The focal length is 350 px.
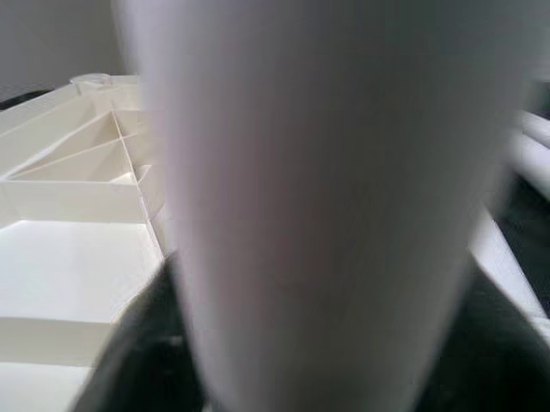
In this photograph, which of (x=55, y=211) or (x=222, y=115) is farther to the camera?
(x=55, y=211)

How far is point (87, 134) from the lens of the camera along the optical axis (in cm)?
33.3

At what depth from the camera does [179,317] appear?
6.1 cm

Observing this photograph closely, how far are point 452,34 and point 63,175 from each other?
28.8 centimetres

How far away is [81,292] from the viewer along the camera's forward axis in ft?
0.57

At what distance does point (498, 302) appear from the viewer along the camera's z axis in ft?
0.20

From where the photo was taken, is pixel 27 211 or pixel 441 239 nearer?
pixel 441 239

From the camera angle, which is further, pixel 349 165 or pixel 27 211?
pixel 27 211

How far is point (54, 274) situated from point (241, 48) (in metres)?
0.19

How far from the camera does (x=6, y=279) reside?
7.25 inches

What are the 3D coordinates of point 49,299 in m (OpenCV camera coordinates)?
(-0.110, 0.049, 0.168)

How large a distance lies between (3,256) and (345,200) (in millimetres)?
232

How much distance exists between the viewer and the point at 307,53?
44 millimetres

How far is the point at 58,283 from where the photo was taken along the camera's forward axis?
7.08 inches

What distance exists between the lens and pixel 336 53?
43 mm

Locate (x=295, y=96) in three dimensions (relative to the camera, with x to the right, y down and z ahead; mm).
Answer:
(3, -13, 45)

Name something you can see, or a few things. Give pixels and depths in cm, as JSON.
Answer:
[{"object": "leg", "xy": [327, 196], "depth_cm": 5.0}]

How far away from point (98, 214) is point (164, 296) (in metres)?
0.19
